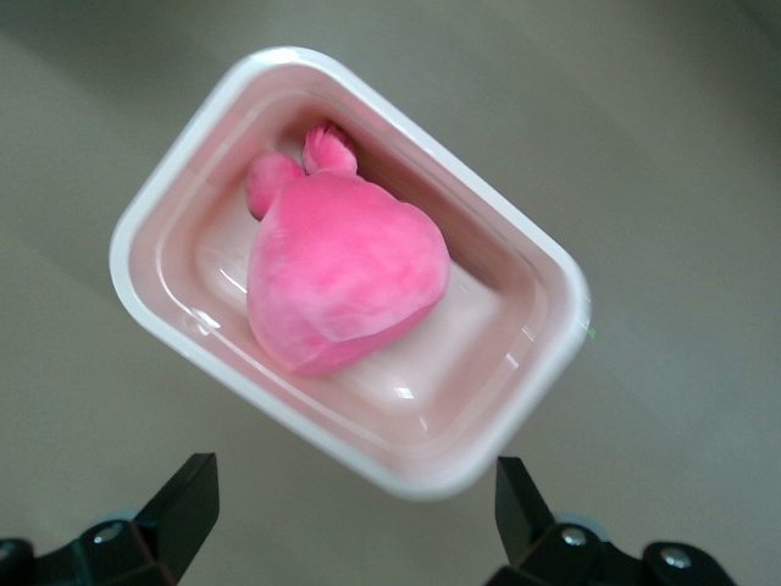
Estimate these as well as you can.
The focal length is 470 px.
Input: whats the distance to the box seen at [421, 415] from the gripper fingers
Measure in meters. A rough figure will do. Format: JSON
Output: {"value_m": 0.36}
